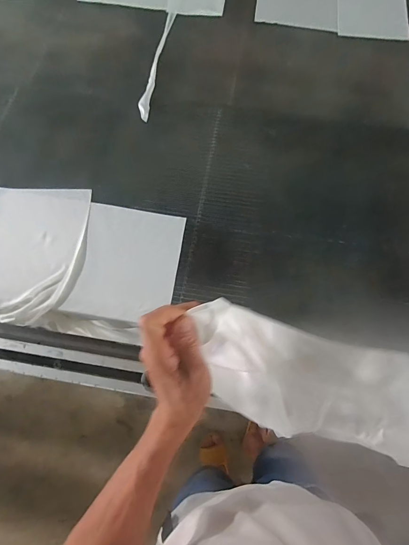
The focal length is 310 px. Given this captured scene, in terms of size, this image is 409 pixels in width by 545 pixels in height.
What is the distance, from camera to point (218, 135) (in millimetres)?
716

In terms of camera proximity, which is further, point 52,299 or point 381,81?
point 381,81

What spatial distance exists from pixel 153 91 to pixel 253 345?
0.680 m

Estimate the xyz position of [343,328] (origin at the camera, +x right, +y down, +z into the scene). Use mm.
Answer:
(264, 107, 572)

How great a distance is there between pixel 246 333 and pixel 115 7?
3.351 ft

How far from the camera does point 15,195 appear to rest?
2.197ft

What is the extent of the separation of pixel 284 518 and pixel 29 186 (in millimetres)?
735

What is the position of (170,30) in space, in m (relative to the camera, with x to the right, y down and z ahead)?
(-0.088, -0.640, 0.846)

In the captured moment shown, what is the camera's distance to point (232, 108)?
0.752m

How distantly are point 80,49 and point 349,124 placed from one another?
710mm

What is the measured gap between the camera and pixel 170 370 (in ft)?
0.966

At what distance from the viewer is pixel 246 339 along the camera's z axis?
0.382 m

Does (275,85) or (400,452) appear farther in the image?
(275,85)

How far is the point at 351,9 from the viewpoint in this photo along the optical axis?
86.5cm

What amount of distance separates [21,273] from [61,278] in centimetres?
7.8

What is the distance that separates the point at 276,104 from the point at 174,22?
37.7cm

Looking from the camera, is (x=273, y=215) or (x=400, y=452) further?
(x=273, y=215)

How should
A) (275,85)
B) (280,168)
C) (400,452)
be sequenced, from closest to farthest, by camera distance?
1. (400,452)
2. (280,168)
3. (275,85)

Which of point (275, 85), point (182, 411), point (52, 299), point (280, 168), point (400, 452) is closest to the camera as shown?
point (182, 411)

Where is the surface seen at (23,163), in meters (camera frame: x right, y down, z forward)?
(-0.397, -0.238, 0.695)

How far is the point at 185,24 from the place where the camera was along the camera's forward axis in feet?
2.799

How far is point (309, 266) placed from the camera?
602 mm

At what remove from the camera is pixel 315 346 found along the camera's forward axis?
40.9 cm
